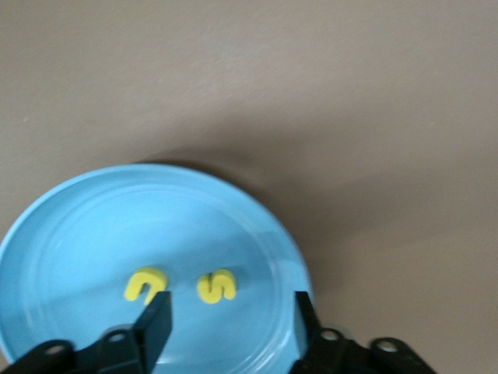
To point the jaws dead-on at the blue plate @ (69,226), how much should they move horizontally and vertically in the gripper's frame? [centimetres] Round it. Shift 10 cm to the left and 4 cm up.
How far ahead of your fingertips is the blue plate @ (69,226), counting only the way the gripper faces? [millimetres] Close to 24 mm.
